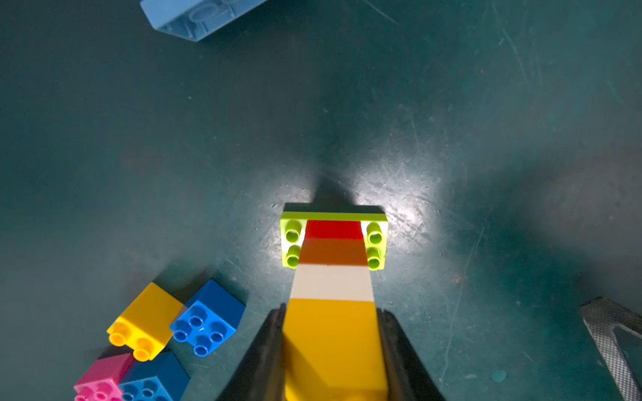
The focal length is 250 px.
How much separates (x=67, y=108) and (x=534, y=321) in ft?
1.015

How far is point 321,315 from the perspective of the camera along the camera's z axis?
0.282ft

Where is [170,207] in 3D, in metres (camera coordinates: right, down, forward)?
(-0.090, 0.004, 0.157)

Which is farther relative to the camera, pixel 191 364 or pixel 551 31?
pixel 191 364

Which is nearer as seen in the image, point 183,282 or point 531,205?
point 531,205

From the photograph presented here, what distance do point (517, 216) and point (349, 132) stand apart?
0.109 m

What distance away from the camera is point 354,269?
0.102 m

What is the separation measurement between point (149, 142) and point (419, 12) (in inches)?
6.00

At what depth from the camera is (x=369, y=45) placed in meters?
0.116

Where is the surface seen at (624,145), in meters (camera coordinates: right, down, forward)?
(0.160, -0.027, 0.124)

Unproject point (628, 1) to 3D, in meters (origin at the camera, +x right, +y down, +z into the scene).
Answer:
(0.138, -0.084, 0.102)

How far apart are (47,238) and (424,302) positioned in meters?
0.248

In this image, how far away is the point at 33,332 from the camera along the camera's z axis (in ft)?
0.668

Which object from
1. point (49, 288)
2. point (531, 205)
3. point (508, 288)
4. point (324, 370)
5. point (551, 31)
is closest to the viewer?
point (324, 370)

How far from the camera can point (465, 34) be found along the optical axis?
4.39 inches

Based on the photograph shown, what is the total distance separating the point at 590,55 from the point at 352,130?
0.386ft

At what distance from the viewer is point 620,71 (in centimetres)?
11.2

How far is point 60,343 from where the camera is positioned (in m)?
0.207

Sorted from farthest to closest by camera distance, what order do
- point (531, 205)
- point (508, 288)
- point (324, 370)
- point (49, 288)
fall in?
point (49, 288) > point (508, 288) > point (531, 205) > point (324, 370)

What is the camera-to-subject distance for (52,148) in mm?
147

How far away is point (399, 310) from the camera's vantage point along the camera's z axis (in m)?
0.175

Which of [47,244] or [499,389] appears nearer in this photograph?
[47,244]
